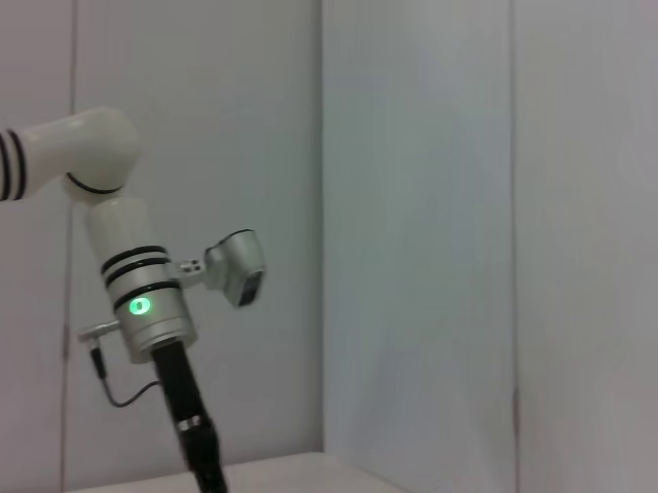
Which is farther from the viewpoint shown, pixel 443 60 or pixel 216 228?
pixel 216 228

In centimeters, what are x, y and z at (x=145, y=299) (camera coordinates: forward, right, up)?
(46.6, -14.2, -3.8)

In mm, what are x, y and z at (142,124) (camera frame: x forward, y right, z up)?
(843, -260, 167)

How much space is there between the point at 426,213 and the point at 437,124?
104 millimetres

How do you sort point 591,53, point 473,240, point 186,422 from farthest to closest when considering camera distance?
point 473,240, point 591,53, point 186,422

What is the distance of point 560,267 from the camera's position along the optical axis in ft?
1.900

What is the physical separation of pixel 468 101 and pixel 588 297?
255 millimetres

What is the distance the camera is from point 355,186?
88.5cm

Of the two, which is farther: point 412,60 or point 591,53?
point 412,60

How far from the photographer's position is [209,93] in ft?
2.918

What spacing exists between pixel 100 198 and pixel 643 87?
0.442 meters

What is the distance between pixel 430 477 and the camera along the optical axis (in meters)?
0.745

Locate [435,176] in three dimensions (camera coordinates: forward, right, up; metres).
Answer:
(0.733, 0.117, 0.086)

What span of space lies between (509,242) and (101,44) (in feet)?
1.883

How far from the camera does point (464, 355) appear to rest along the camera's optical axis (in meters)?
0.692

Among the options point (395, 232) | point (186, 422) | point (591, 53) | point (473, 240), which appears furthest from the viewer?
point (395, 232)

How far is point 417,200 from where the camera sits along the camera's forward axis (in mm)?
761

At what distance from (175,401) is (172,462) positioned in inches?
18.96

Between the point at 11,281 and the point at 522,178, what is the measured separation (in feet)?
2.005

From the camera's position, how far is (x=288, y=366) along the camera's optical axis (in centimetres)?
96.1

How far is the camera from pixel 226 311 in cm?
91.1

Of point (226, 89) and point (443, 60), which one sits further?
point (226, 89)

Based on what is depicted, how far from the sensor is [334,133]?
0.936 m
